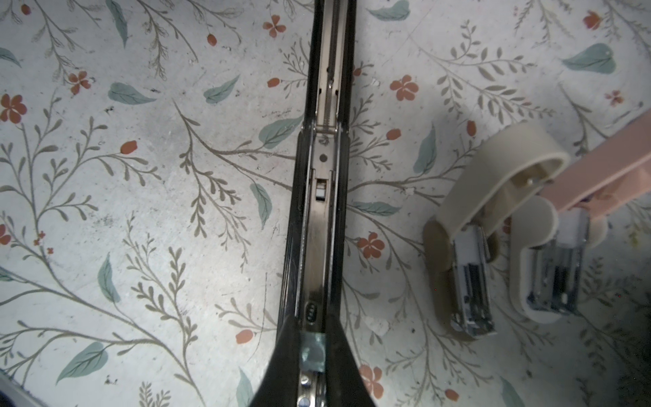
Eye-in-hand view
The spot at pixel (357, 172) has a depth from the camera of 143 millimeters.
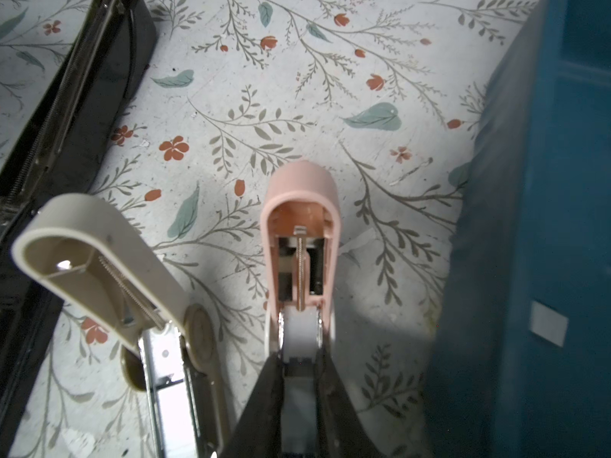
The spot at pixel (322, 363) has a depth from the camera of 89 millimeters.
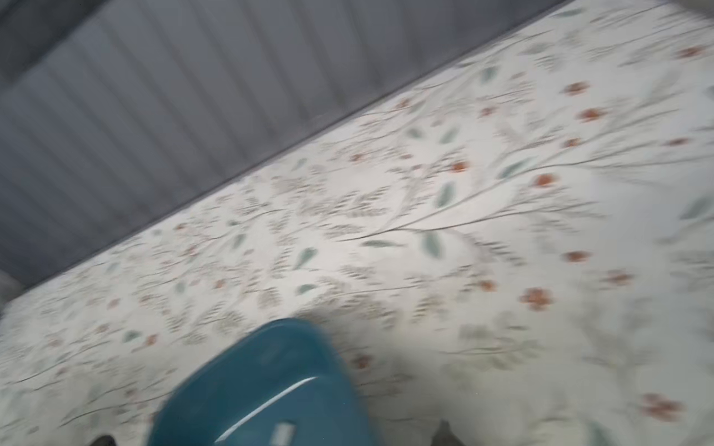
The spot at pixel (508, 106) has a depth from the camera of 423 millimeters.
